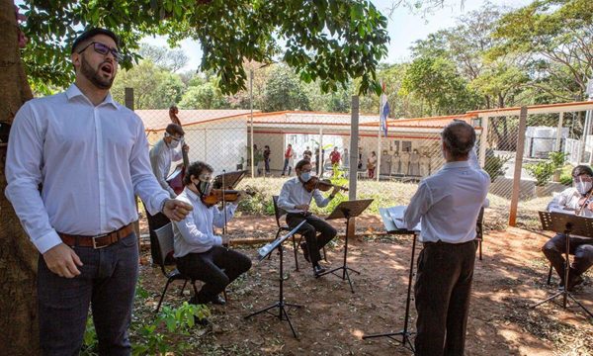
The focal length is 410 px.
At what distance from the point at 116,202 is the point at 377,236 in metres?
5.69

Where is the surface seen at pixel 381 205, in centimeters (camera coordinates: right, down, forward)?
(205, 66, 995)

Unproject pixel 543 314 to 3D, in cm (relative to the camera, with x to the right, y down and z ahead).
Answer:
(268, 149, 445)

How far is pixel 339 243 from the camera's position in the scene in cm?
679

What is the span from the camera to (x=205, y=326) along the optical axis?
12.8 feet

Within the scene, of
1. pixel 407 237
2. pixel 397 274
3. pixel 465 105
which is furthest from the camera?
pixel 465 105

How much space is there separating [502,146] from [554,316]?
24629 millimetres

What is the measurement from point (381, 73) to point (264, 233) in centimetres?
2705

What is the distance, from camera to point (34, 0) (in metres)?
3.86

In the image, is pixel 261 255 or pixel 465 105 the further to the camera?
pixel 465 105

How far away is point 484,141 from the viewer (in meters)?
11.9

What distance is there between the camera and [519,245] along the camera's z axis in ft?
22.5

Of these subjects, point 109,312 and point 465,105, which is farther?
point 465,105

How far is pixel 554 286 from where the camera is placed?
5207 mm

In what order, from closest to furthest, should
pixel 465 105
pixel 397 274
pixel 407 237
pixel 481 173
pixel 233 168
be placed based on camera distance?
pixel 481 173 < pixel 397 274 < pixel 407 237 < pixel 233 168 < pixel 465 105

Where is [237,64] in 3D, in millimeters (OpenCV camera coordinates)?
(-750, -1443, 5219)

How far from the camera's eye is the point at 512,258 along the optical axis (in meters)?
6.25

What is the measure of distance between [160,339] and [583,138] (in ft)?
59.9

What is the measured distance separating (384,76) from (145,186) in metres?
30.7

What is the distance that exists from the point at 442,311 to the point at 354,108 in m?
4.13

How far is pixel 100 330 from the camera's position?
213cm

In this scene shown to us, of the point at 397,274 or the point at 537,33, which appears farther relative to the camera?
the point at 537,33

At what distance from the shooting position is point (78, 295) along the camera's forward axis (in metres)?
1.93
